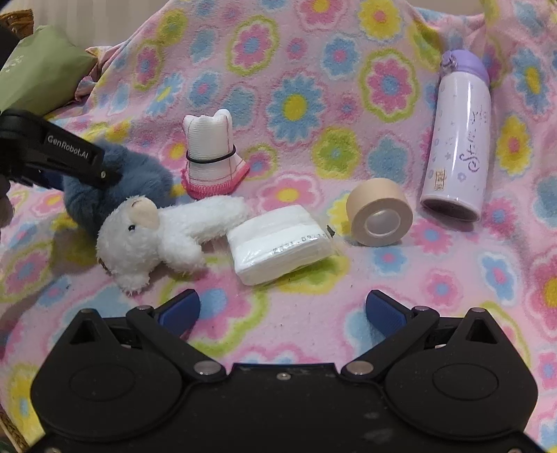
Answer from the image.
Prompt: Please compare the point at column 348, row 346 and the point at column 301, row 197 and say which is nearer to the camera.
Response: Should be the point at column 348, row 346.

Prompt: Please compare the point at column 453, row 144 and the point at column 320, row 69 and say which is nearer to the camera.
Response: Should be the point at column 453, row 144.

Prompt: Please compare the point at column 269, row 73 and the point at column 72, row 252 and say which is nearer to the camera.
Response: Should be the point at column 72, row 252.

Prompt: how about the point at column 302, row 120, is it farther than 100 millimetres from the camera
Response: yes

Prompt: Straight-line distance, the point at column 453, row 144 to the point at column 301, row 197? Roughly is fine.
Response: Best guess: 152 millimetres.

